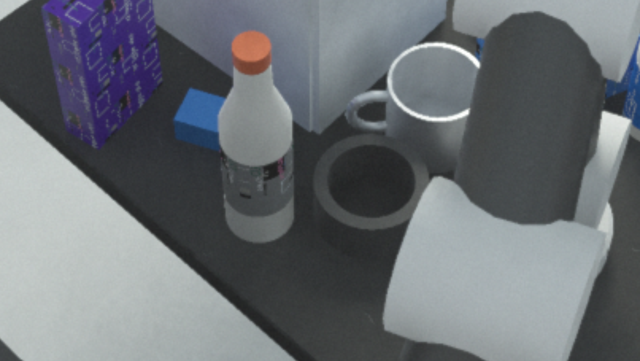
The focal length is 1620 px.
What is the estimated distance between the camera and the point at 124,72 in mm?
1432

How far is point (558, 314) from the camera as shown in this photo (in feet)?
3.080

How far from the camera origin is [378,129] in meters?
1.451

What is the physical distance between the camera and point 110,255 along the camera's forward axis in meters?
2.495

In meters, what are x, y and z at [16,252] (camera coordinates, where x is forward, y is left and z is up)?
(2.498, 0.464, -0.109)

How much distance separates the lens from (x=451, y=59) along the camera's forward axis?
1444 millimetres

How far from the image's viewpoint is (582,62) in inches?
38.68

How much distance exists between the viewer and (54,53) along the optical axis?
138.0 centimetres

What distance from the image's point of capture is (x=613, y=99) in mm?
1498

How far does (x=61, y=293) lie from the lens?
245.7cm
